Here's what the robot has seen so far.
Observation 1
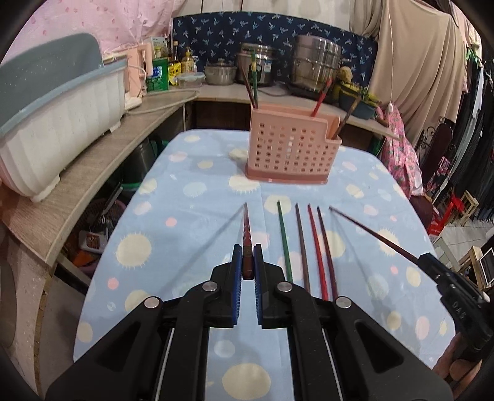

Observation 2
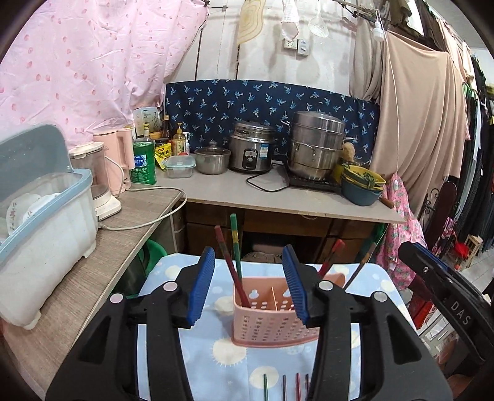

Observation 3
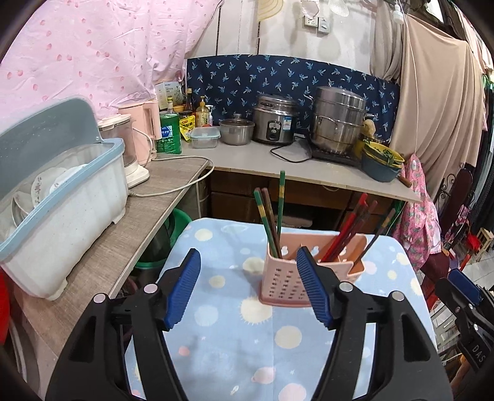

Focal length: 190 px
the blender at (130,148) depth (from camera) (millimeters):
543
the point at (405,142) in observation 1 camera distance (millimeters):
820
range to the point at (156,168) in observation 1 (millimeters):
388
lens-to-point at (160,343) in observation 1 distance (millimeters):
47
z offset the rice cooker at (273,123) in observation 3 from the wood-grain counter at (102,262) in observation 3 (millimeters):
607
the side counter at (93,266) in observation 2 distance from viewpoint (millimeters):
308
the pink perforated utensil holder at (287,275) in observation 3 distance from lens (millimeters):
274
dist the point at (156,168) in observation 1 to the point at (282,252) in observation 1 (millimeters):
317
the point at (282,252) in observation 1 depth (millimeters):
273
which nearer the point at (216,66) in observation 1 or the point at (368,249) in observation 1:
point at (368,249) in observation 1
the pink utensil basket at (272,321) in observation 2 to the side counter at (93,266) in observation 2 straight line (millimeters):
397
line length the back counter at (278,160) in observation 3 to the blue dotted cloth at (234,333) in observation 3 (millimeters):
702
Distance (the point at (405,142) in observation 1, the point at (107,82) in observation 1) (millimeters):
1393
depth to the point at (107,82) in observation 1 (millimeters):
277
